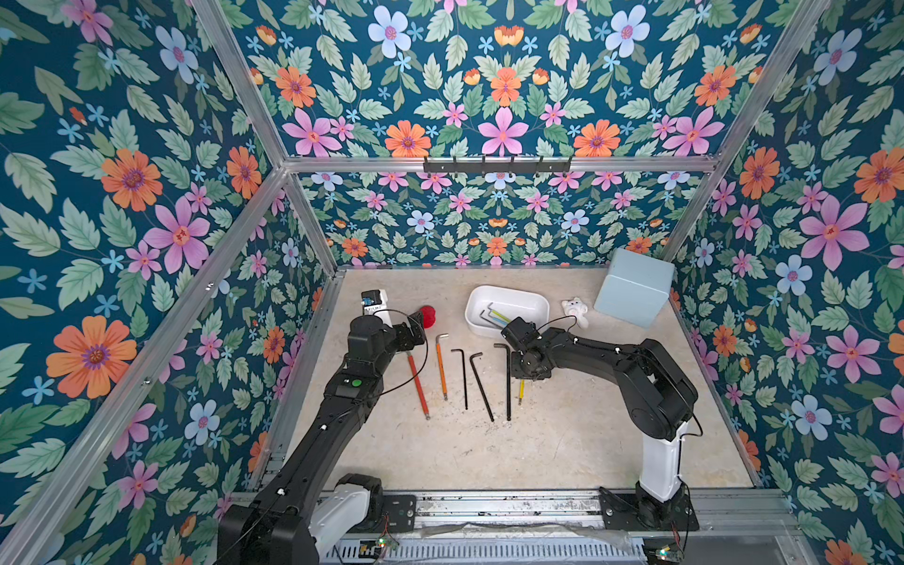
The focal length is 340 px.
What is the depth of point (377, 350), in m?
0.622
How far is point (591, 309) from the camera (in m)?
1.102
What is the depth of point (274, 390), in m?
0.950
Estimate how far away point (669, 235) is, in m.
1.159
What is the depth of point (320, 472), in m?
0.537
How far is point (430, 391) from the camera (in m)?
0.938
